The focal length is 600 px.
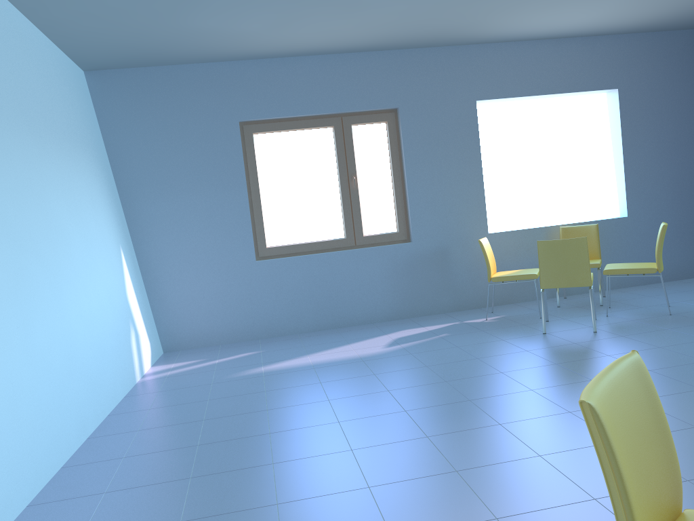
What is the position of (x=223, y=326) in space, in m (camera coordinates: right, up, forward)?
(-1.11, -0.60, 5.44)

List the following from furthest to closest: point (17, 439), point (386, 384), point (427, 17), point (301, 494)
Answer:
point (427, 17), point (386, 384), point (17, 439), point (301, 494)

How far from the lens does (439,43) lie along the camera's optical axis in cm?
548

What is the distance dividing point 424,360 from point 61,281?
231cm

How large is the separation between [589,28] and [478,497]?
16.0 ft

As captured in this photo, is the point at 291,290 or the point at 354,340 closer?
the point at 354,340

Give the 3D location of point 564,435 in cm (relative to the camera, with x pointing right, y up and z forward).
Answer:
(94, -75, 259)

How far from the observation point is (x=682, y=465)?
2207 millimetres

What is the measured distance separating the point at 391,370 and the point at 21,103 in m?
2.68

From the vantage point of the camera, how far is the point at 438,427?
285 cm

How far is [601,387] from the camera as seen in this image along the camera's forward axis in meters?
1.08

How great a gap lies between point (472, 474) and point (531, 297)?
386 cm

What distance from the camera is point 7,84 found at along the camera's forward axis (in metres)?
3.11

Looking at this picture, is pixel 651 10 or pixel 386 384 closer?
pixel 386 384

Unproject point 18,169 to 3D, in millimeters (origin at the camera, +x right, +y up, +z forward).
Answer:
(-1613, 444, 2952)

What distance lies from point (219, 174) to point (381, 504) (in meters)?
3.80

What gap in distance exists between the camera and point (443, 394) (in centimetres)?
333

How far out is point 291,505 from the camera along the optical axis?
223cm

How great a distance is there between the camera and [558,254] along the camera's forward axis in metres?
4.39

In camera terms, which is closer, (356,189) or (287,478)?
(287,478)

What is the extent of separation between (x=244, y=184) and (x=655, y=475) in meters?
4.65

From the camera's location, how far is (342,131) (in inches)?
219

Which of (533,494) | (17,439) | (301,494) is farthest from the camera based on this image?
(17,439)
